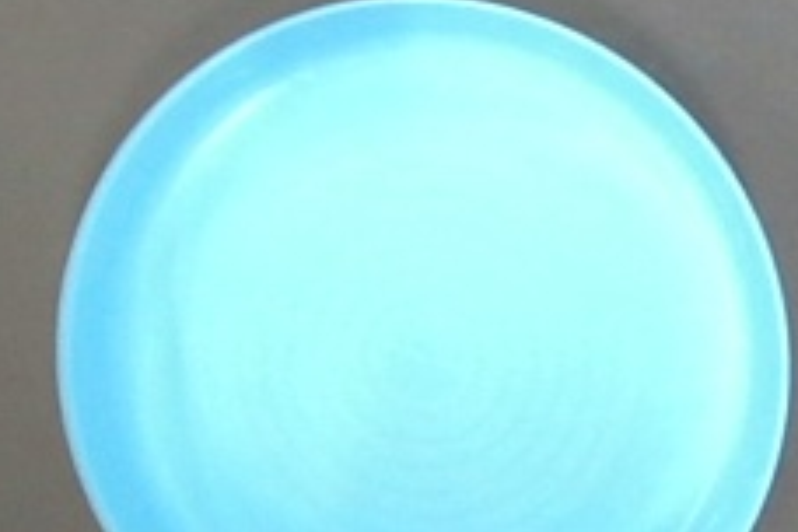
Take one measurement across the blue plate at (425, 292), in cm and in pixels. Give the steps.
Actual size ~ 18.5 cm
Edges: (64, 279), (786, 370)
Size in the image = sqrt((786 - 64)**2 + (370 - 279)**2) = 728 px
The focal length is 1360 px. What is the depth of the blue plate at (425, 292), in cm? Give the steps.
Distance = focal length * actual size / size in the image = 1360 * 18.5 / 728 = 34.6 cm
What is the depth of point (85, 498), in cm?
37.4
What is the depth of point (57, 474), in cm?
37.4
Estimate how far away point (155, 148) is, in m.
0.350
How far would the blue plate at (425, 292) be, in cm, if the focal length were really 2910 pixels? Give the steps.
Distance = focal length * actual size / size in the image = 2910 * 18.5 / 728 = 73.9 cm
